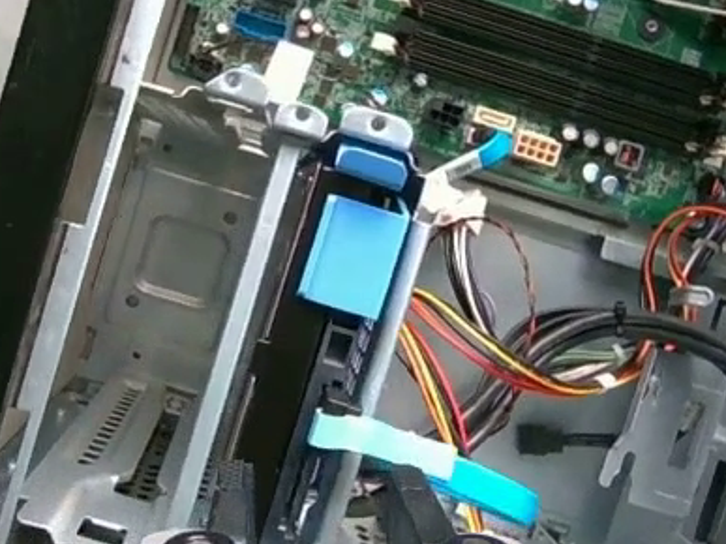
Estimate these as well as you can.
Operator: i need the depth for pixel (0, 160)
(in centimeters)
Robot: 14.9cm
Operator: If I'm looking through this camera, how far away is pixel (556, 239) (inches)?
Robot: 13.5in
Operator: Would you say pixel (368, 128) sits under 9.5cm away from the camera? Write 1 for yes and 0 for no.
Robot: 0
